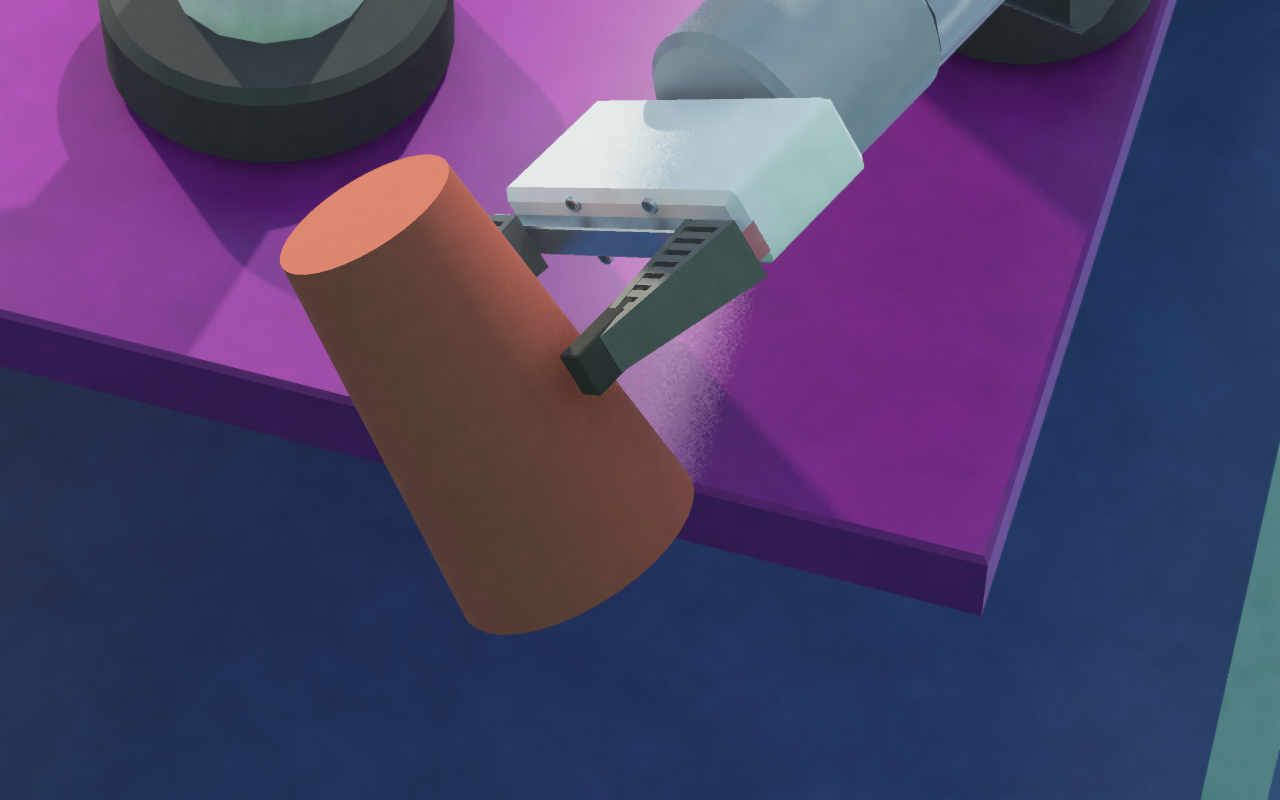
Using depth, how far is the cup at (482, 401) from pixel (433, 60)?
approximately 0.305 m
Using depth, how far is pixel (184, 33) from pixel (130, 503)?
approximately 0.848 m
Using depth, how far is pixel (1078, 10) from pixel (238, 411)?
approximately 0.304 m
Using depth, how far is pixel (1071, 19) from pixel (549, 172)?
approximately 0.161 m
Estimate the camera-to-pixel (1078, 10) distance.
approximately 1.078 m
